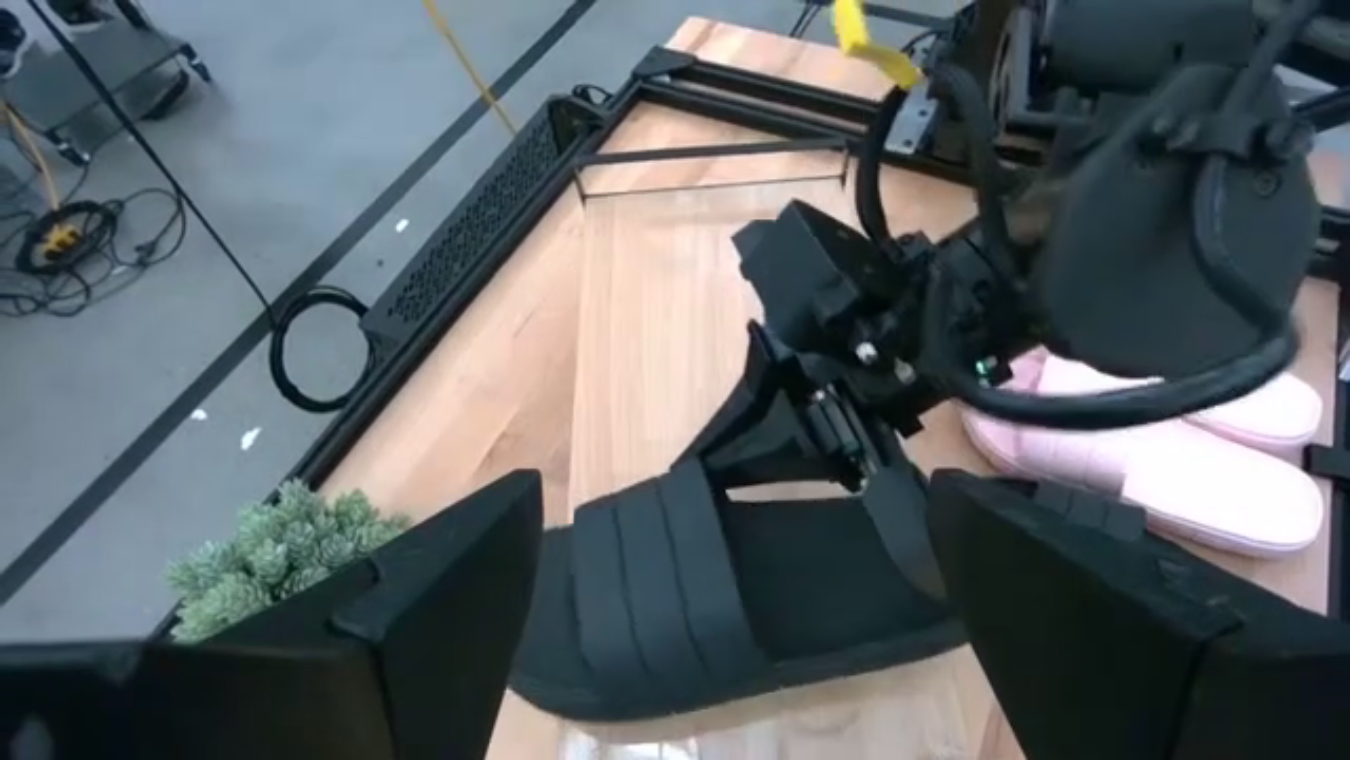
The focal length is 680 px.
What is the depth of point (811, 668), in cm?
28.8
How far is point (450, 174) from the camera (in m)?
2.05
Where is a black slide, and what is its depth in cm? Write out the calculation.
Location: (720, 600)
Opposite edges: (693, 460), (745, 695)
Span in pixels = sqrt((745 - 693)^2 + (695 - 460)^2) = 241 px
Physical span ≈ 10.4 cm
Depth = focal length * physical span / span in pixels = 680 * 10.4 / 241 = 29.3 cm
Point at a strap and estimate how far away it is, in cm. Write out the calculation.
Location: (667, 640)
Opposite edges: (622, 492), (686, 693)
Span in pixels = sqrt((686 - 622)^2 + (693 - 492)^2) = 211 px
Physical span ≈ 9.4 cm
Depth = focal length * physical span / span in pixels = 680 * 9.4 / 211 = 30.3 cm
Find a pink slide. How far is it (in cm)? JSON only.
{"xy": [1226, 495], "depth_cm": 48.6}
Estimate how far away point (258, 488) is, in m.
1.51
